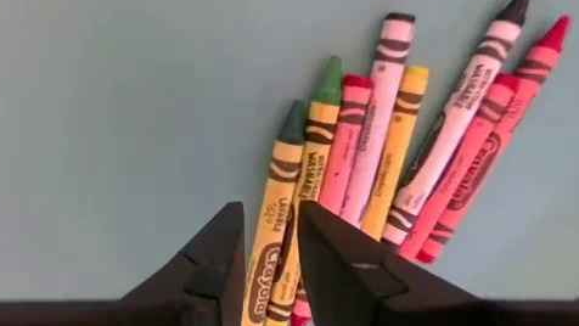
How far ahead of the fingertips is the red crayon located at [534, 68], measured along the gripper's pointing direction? 3 cm
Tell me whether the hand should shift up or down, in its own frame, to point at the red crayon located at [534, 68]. up
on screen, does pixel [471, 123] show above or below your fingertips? above
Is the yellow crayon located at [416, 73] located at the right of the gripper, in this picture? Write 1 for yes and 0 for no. 1
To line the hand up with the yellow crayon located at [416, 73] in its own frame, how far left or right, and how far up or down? right 5 cm, up 4 cm
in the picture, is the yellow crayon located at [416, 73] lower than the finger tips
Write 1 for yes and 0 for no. 0
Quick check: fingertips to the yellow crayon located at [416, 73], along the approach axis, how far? 3 cm
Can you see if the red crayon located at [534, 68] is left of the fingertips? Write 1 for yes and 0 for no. 0
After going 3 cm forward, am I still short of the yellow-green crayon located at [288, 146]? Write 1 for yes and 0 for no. 0
